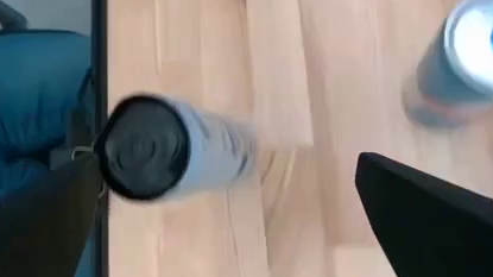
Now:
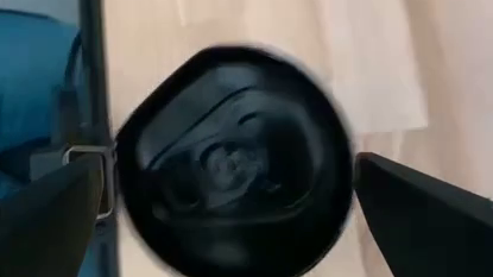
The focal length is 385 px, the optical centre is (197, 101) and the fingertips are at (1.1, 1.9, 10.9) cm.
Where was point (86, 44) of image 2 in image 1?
[94, 75]
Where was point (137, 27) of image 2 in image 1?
[129, 66]
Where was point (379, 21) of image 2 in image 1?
[287, 69]
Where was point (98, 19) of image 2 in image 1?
[103, 58]
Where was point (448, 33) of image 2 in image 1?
[330, 81]
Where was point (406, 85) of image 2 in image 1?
[301, 115]
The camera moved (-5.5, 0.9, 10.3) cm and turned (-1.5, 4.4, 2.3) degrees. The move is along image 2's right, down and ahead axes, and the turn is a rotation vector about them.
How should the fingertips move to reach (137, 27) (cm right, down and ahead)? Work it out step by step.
In image 1: (129, 66)
Lens distortion: small
With the camera's turn undone = (129, 66) rotated by (1.5, -4.4, -2.3) degrees = (96, 59)
Parallax in x = 96 − 137 = -41 px
Pixels from centre = 96 − 197 = -101 px
Depth = (focal length × move right − pixels from centre × move ahead) / parallax = (385 × (-5.5) − (-101) × 10.3) / (-41) = (-2117.5 − (-1040.3)) / (-41) = -1077.2 / (-41) = 26.3 cm
Right of the camera = (x − centre x) × depth / focal length = (137 − 197) × 26.3 / 385 = -4.1 cm
Down from the camera = (y − centre y) × depth / focal length = (27 − 101) × 26.3 / 385 = -5.1 cm
Offset = (right, down, depth) − fingertips = (-4.1, -5.1, 26.3) − (1.1, 1.9, 10.9) = (-5.2, -7.0, 15.4) cm
Between the fingers? no
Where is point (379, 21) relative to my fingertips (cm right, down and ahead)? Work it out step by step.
In image 1: (287, 69)
Lens distortion: small
With the camera's turn undone = (287, 69) rotated by (1.5, -4.4, -2.3) degrees = (255, 56)
Parallax in x = 255 − 379 = -124 px
Pixels from centre = 255 − 197 = 58 px
Depth = (focal length × move right − pixels from centre × move ahead) / parallax = (385 × (-5.5) − 58 × 10.3) / (-124) = (-2117.5 − 597.4) / (-124) = -2714.9 / (-124) = 21.9 cm
Right of the camera ≈ 10.5 cm
Down from the camera ≈ -4.6 cm
Offset = (right, down, depth) − fingertips = (10.5, -4.6, 21.9) − (1.1, 1.9, 10.9) = (9.4, -6.5, 11.0) cm
Between the fingers? no
